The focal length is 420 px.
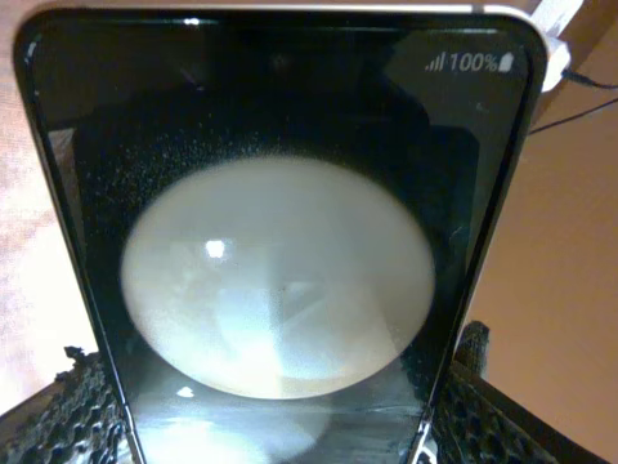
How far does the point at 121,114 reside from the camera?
60 millimetres

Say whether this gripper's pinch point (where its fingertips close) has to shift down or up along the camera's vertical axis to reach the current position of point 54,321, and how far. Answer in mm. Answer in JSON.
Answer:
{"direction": "down", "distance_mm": 23}

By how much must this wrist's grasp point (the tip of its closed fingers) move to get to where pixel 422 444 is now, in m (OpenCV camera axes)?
(0.033, 0.016, 0.005)

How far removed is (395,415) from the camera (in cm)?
9.7

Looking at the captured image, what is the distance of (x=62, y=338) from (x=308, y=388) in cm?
24.7

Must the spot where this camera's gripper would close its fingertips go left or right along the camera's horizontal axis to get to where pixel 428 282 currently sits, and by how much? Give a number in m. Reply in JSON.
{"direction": "right", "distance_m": 0.028}

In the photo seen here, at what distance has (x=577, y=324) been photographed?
2.642 feet

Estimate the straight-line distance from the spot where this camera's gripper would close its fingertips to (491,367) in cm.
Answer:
91.6

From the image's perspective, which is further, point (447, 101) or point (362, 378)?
point (362, 378)

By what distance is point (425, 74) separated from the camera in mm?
60

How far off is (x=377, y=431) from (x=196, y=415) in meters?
0.043

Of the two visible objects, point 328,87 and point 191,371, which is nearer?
point 328,87

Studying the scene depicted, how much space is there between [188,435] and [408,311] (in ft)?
0.198

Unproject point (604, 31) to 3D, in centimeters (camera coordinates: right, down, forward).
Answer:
(51.2, -34.8, 75.2)

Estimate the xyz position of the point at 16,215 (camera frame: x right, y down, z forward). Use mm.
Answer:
(-141, -8, 192)

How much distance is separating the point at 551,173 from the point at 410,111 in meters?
0.905

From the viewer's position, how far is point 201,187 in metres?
0.067

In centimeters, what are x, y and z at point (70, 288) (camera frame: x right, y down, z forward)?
(-14.6, 3.4, 24.7)

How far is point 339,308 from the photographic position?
8.0 cm

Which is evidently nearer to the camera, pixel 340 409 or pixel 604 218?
pixel 340 409

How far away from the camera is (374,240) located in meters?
0.073

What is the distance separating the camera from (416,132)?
0.212 feet

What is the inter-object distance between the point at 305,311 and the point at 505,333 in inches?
35.87

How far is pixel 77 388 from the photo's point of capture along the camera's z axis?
76 millimetres

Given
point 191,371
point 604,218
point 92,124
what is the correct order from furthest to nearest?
point 604,218 → point 191,371 → point 92,124

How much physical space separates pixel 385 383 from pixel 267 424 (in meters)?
0.030

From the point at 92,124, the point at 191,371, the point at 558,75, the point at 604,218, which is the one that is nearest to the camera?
the point at 92,124
